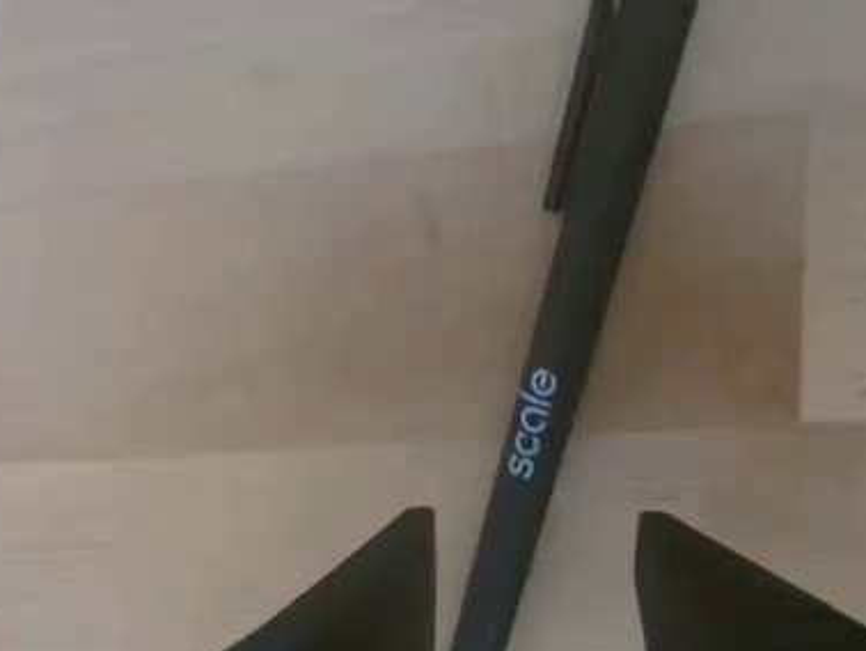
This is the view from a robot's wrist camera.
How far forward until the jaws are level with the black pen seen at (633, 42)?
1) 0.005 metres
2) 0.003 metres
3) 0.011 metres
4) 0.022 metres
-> 4
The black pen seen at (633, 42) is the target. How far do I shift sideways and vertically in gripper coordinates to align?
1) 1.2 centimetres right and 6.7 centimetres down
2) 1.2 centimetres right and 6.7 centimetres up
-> 2
